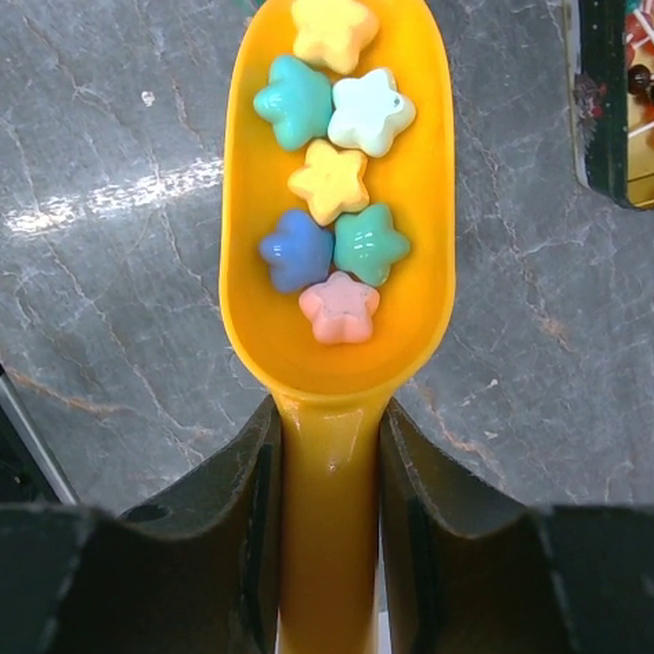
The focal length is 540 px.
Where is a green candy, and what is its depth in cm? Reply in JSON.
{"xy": [372, 245], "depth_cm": 14.0}
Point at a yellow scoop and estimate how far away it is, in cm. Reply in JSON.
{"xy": [332, 390], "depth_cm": 12.2}
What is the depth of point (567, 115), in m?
0.310
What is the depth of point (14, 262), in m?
0.323
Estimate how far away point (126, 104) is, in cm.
28.9
